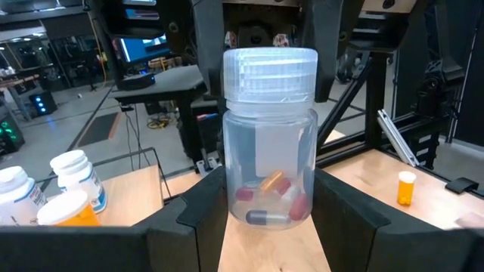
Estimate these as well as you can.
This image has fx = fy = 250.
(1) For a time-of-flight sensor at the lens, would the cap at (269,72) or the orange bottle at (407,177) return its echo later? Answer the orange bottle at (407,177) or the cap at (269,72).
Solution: the orange bottle
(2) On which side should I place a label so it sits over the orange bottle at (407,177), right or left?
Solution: right
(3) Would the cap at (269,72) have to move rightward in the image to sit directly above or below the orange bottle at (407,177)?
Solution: yes
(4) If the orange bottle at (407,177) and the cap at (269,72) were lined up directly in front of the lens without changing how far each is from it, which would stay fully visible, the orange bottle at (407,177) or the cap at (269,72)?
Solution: the cap
